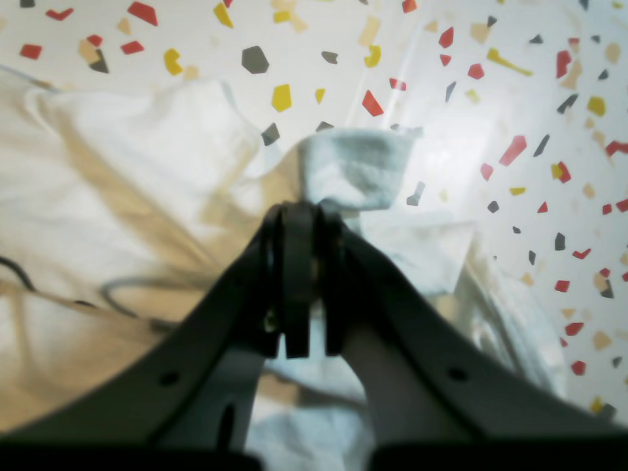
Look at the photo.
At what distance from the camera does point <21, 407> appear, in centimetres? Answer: about 15.9 cm
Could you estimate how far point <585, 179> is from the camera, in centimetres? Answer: about 21.0 cm
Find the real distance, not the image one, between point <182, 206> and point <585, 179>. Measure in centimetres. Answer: about 22.5 cm
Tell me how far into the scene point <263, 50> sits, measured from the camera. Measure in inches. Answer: about 7.2 in
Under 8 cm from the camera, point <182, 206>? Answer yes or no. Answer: no
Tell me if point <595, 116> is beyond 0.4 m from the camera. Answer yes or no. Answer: no
